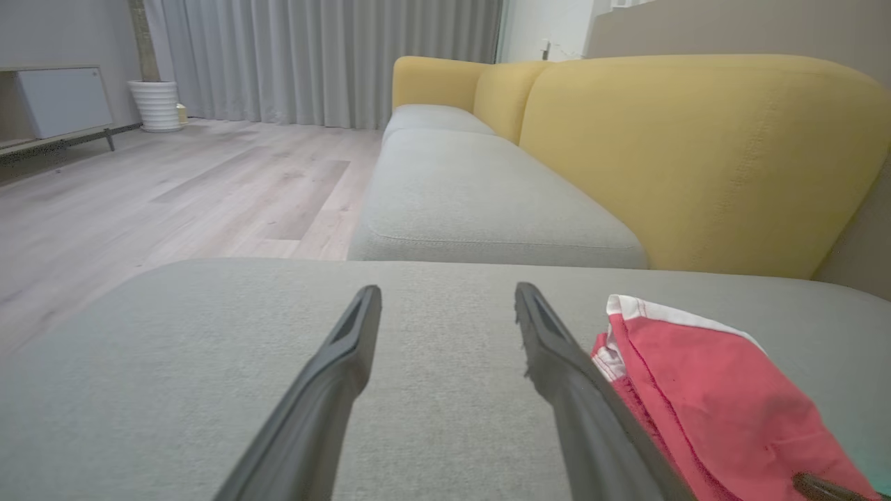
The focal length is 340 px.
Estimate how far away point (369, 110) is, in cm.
349.5
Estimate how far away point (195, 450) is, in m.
0.194
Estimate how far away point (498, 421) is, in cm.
22.4
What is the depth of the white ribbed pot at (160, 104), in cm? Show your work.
Physical size ≈ 28.2 cm
Edge pixels: (138, 108), (176, 102)
Apparent size = √((176 - 138)² + (108 - 102)²) = 38 px
Distance from the camera = focal length · physical size / apparent size = 340 · 28.2 / 38 = 252.3 cm
